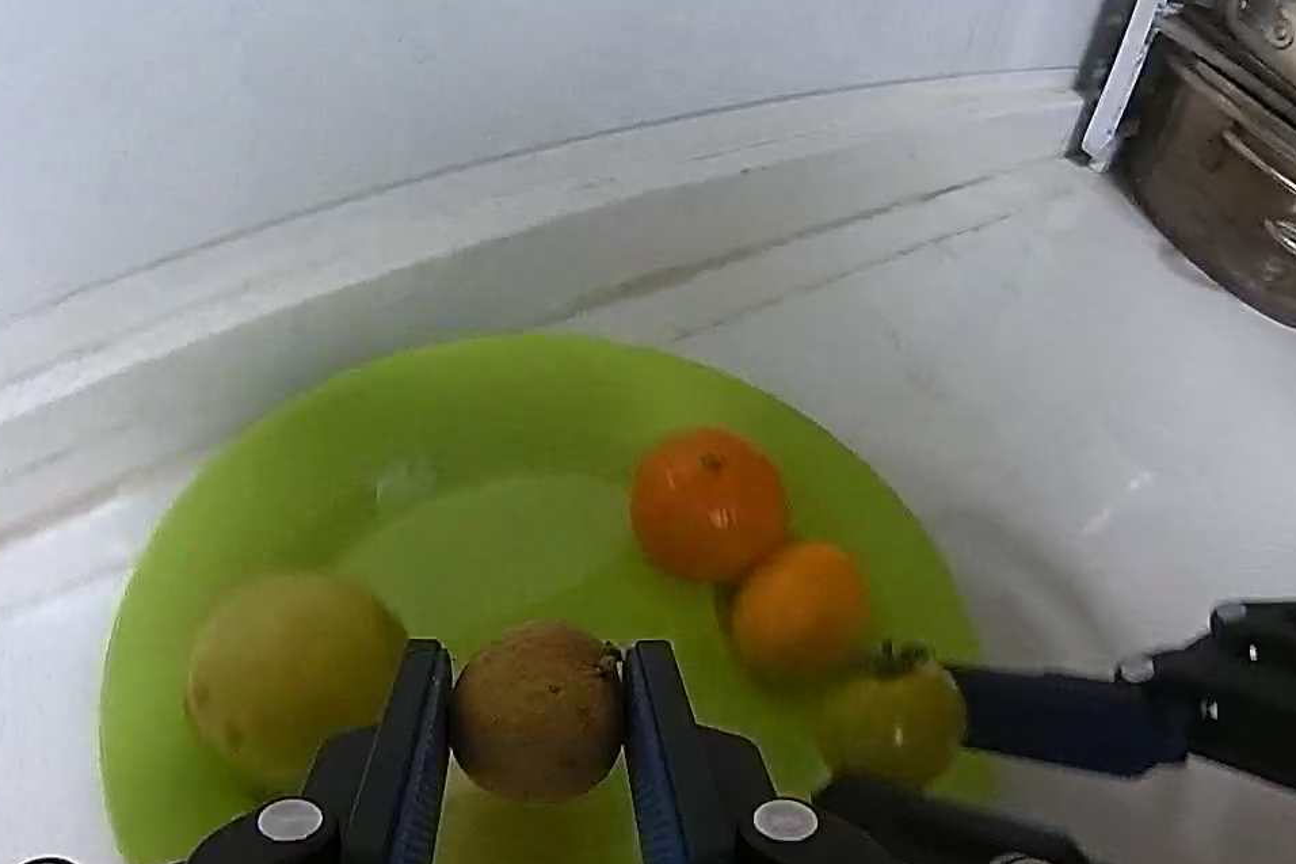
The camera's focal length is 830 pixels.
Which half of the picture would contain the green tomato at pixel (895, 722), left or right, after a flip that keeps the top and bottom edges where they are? left
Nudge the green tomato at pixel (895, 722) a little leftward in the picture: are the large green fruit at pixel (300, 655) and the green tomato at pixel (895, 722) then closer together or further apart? closer together
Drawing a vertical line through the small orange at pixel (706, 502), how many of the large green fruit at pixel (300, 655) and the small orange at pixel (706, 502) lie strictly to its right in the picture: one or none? none
